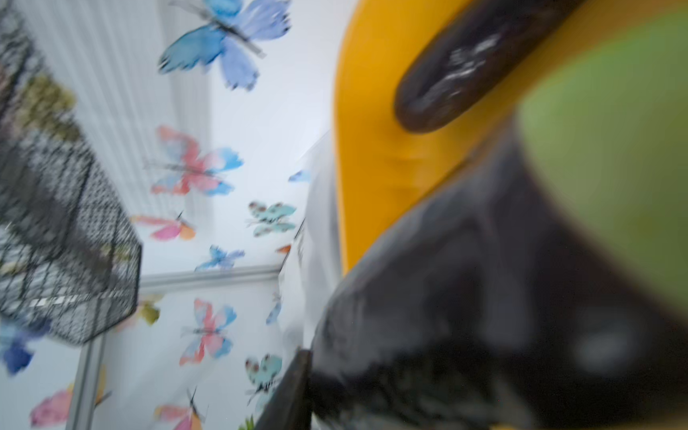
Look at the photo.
Where along the depth axis is the point at (516,61), counting from the camera? Tell me briefly. Answer: 0.134 m from the camera.
how far between the point at (89,10) and the point at (266,276)
Tell me briefly. Answer: About 0.653 m.
The point at (238,322) — depth? Tell me briefly. Answer: Depth: 0.738 m.
So how far is the point at (238,322) from the point at (516,61)? Tell me briefly. Answer: Around 0.787 m.
